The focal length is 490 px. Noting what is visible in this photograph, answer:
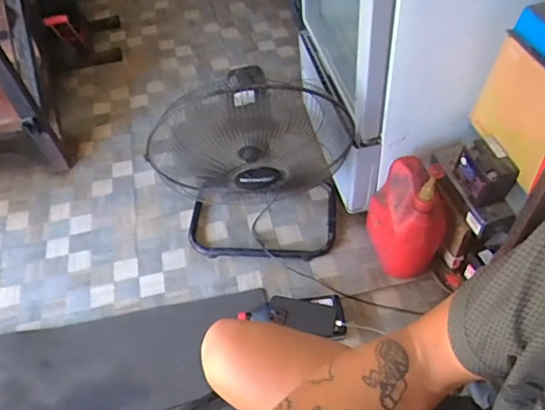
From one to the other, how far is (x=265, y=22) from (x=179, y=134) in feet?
3.502

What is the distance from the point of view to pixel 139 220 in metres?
1.524

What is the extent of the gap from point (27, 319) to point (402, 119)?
1122 millimetres

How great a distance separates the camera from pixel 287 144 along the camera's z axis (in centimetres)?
126.3

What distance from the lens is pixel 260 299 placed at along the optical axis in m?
1.326

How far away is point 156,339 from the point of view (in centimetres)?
126.4

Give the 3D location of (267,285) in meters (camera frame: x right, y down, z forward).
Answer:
(-0.015, 0.221, 1.338)

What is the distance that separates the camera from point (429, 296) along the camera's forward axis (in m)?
1.256

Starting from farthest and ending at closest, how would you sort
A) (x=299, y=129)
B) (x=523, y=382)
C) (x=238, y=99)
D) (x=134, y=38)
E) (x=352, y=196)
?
1. (x=134, y=38)
2. (x=352, y=196)
3. (x=299, y=129)
4. (x=238, y=99)
5. (x=523, y=382)

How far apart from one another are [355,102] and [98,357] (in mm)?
896

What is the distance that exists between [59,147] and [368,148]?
104.7cm

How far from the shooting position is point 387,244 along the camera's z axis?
3.972ft

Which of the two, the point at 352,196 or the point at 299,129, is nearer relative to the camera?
the point at 299,129

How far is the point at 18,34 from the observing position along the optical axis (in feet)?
5.132

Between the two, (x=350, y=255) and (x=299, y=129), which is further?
(x=350, y=255)

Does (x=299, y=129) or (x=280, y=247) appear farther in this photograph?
(x=280, y=247)

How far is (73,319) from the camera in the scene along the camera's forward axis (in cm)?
132.6

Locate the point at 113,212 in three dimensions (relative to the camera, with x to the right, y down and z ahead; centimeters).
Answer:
(-50.6, 2.3, 155.4)

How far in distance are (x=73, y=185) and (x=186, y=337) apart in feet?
2.291

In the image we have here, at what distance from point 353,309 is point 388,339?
85.2cm

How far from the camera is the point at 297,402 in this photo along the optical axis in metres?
0.420

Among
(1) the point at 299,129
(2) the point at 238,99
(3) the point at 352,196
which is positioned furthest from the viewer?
(3) the point at 352,196

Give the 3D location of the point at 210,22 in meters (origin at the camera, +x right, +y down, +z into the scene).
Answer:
(-0.281, -0.819, 2.199)
